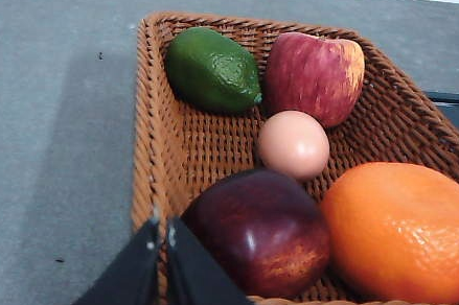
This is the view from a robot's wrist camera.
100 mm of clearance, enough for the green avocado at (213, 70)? yep
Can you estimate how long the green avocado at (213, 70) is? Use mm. 82 mm
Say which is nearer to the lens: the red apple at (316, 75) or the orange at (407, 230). the orange
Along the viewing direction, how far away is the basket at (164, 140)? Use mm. 260 mm
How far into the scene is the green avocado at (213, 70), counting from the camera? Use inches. 13.7 in
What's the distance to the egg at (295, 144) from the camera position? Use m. 0.287 m
